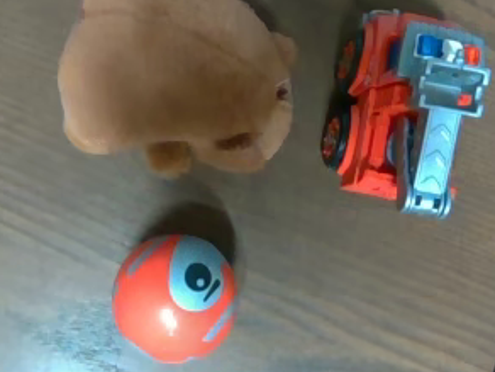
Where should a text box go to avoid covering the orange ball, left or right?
Right.

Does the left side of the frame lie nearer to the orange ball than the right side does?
Yes.

